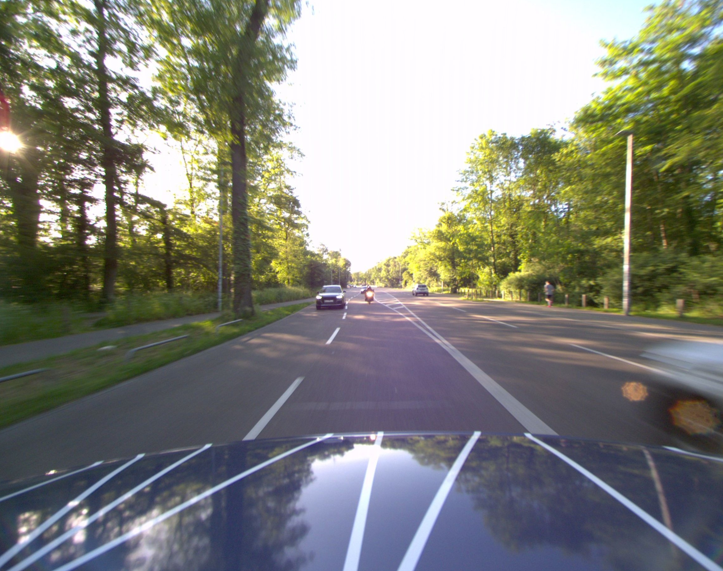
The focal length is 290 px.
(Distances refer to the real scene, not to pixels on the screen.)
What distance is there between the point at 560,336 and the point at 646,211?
13.3 metres

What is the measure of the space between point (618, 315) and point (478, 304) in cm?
899

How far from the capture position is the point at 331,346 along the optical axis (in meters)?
8.25

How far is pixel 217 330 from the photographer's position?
1078 cm

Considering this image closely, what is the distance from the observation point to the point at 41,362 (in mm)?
6899

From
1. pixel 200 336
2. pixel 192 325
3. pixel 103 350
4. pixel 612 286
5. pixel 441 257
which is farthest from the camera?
pixel 441 257

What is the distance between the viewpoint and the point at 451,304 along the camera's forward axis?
22.3 m

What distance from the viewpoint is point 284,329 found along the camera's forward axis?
12038 millimetres

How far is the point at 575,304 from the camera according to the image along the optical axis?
56.6 feet

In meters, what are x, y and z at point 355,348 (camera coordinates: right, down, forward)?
(-0.11, 1.70, 7.75)

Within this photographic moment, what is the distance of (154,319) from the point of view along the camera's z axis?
41.8 feet

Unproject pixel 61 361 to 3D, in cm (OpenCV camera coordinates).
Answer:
(-675, 172, 698)

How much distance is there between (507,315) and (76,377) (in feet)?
50.0

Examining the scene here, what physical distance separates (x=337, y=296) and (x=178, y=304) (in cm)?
885

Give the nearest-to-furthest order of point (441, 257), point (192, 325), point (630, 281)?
point (192, 325) → point (630, 281) → point (441, 257)

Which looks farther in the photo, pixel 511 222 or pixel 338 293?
pixel 511 222

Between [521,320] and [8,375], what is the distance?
1524 centimetres

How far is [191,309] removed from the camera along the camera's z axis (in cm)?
1496

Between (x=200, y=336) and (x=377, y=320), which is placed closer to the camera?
(x=200, y=336)

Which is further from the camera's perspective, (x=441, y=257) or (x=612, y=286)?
(x=441, y=257)

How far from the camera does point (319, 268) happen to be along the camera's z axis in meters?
45.0

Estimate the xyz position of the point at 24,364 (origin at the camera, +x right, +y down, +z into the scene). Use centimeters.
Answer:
(-731, 174, 679)

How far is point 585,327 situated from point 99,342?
16.1 m
